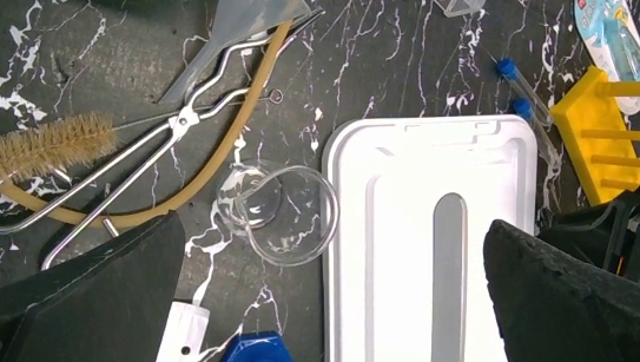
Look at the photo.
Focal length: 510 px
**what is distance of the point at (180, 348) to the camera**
33.4 cm

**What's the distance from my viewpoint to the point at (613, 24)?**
49.2 cm

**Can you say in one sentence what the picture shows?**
A top-down view shows a clear vessel, a white tray, metal tongs, a brush, tan tubing and a yellow rack on a dark veined surface, with black gripper fingers at the edges.

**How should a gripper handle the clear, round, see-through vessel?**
Grip it gently and steadily, since it looks like glass and could break.

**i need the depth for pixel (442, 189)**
40.8 cm

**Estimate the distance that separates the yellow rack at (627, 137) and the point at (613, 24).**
12.7 cm

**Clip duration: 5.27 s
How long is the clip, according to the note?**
5.27 s

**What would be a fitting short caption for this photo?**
Lab equipment on a dark marbled surface

